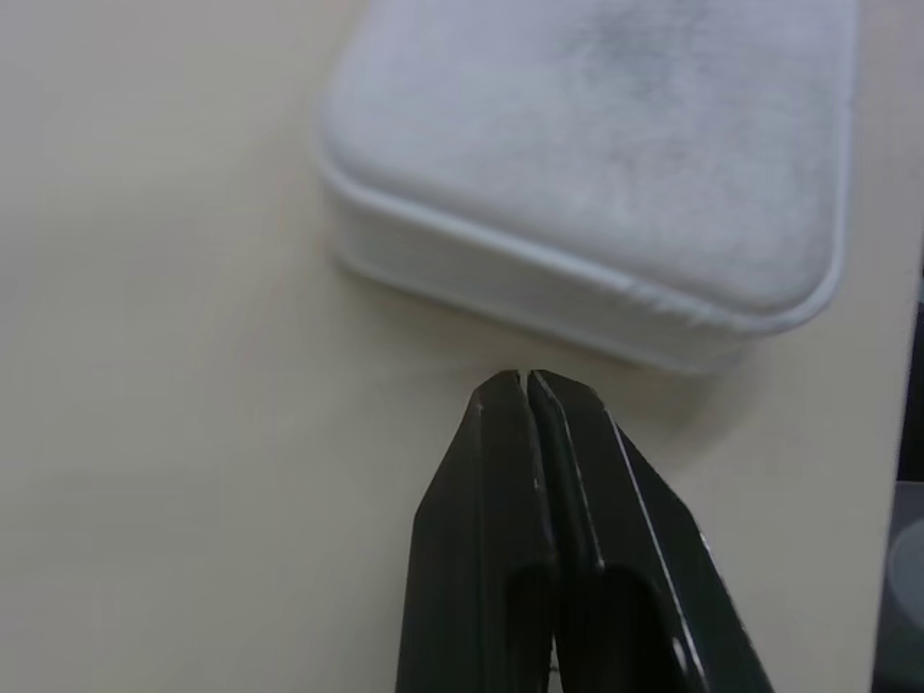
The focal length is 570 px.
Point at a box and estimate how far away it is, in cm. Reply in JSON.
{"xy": [607, 159], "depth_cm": 8.3}
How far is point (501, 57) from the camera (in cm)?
8.9
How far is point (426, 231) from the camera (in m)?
0.084
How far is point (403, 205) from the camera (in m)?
0.081
